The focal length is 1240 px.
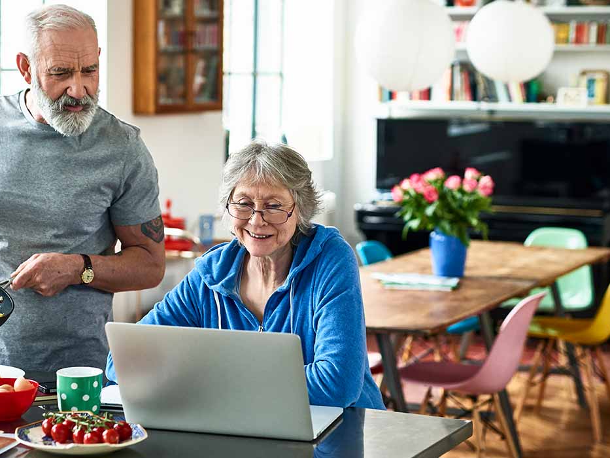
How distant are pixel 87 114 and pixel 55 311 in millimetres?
443

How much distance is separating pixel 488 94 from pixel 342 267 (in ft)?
18.5

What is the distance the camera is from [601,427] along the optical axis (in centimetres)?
568

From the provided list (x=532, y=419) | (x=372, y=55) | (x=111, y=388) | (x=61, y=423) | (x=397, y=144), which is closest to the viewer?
(x=61, y=423)

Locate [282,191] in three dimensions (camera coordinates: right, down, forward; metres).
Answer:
(-0.05, -0.08, 2.55)

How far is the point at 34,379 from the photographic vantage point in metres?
2.51

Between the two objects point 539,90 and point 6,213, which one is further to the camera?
point 539,90

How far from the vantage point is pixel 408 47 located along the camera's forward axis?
15.5 ft

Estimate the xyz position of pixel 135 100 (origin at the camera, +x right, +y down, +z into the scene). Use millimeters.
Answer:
(-868, -656, 6309)

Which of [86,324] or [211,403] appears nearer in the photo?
[211,403]

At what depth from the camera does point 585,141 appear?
765 centimetres

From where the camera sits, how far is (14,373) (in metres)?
2.47

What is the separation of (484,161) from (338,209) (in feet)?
4.11

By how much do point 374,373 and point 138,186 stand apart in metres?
2.32

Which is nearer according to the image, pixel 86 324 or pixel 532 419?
pixel 86 324

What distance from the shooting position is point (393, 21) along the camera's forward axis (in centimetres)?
471

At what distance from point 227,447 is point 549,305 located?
17.4 feet

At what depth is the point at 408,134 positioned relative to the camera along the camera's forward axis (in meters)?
8.11

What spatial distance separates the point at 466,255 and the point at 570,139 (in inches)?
98.9

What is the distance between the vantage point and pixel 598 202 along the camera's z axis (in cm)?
759

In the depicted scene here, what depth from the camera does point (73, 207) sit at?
8.96ft

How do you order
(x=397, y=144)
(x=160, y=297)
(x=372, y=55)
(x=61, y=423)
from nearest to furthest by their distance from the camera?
1. (x=61, y=423)
2. (x=372, y=55)
3. (x=160, y=297)
4. (x=397, y=144)

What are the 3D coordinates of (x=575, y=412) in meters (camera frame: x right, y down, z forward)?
(1.28, 0.87, 5.96)
